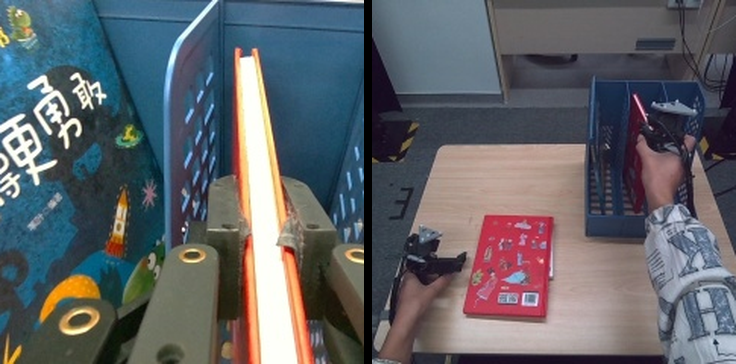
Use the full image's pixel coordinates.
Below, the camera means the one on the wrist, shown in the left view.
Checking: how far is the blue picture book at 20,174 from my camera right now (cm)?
About 14.7 centimeters.
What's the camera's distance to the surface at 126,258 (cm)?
Looks like 21.7 centimeters.
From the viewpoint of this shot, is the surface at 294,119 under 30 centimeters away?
Yes.
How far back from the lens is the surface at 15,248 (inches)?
Approximately 5.8 inches.
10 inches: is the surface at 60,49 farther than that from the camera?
No.
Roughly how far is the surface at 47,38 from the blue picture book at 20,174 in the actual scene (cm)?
The distance is about 6.3 centimeters.
